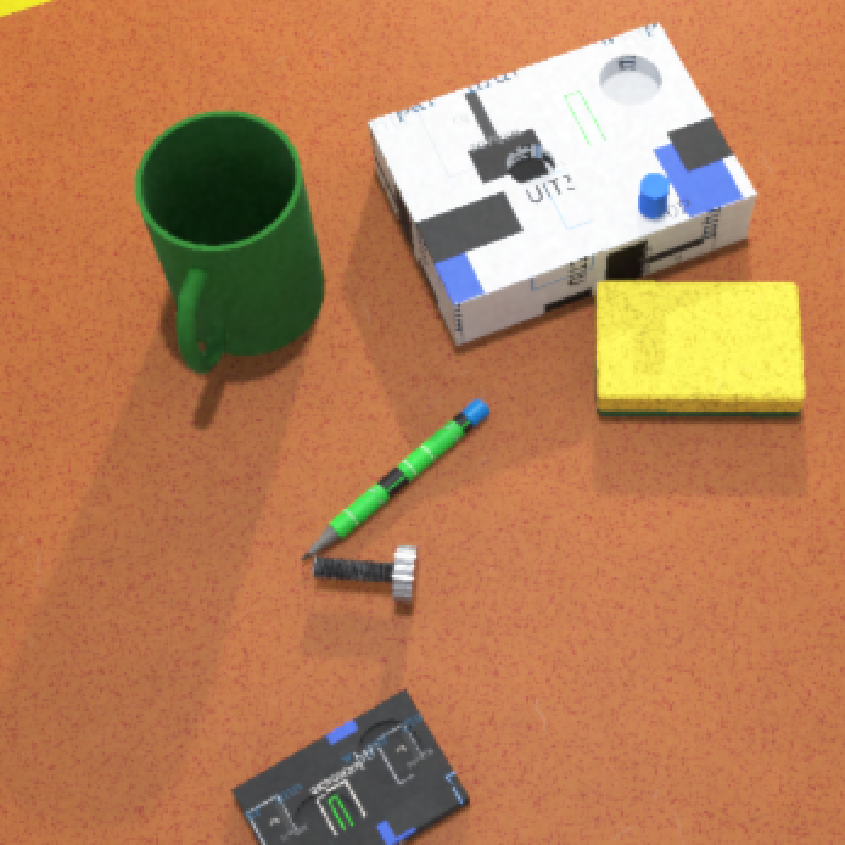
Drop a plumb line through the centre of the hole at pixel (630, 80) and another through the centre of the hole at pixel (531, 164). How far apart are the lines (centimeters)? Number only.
8
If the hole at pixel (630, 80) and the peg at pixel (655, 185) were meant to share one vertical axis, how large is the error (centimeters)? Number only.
9
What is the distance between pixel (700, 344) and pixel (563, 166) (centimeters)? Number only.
13
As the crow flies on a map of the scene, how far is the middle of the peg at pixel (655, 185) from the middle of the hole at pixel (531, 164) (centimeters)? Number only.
7
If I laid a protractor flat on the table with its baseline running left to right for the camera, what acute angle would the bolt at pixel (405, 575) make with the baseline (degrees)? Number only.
6
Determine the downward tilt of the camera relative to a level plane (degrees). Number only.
65
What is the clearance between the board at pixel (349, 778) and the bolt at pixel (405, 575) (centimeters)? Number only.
4
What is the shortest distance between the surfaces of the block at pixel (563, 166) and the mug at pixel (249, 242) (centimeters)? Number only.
5
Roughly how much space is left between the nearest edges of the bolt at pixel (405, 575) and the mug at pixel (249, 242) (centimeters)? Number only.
11
